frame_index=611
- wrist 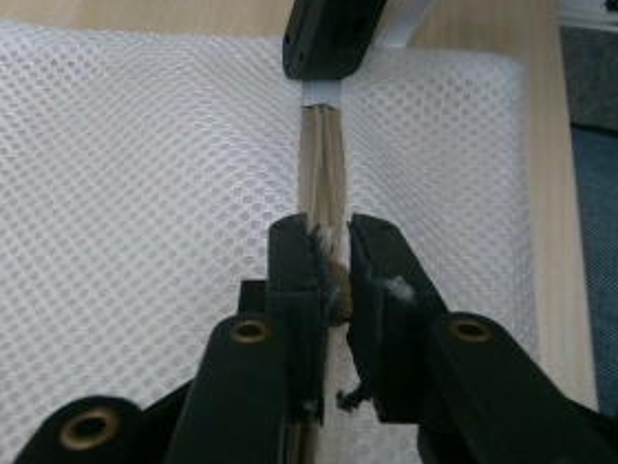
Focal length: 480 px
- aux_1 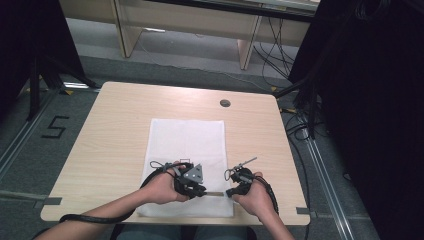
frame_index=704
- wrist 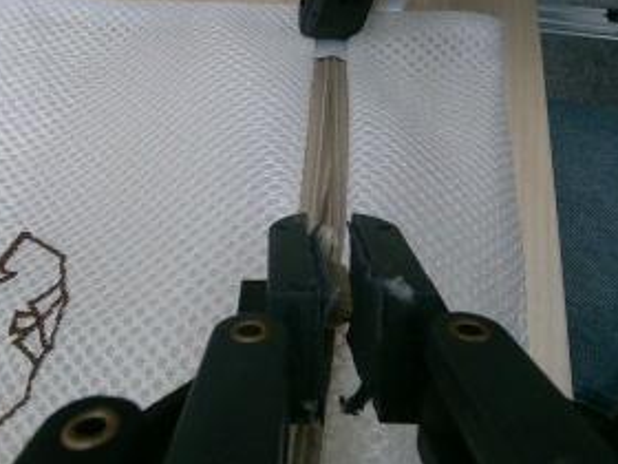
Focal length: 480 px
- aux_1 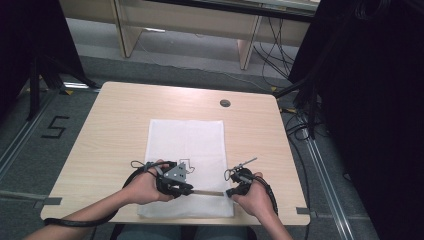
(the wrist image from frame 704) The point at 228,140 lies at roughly 18 cm from the camera.
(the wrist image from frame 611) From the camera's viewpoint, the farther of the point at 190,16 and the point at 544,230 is the point at 190,16.
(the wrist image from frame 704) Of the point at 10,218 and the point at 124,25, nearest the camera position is the point at 10,218.
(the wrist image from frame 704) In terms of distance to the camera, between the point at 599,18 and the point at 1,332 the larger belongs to the point at 599,18.
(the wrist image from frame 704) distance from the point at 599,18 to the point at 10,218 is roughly 125 cm
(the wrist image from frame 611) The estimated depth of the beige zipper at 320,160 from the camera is 16 cm.
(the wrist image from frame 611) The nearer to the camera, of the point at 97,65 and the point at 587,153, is the point at 97,65.
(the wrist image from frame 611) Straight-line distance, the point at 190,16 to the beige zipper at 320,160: 9 cm.
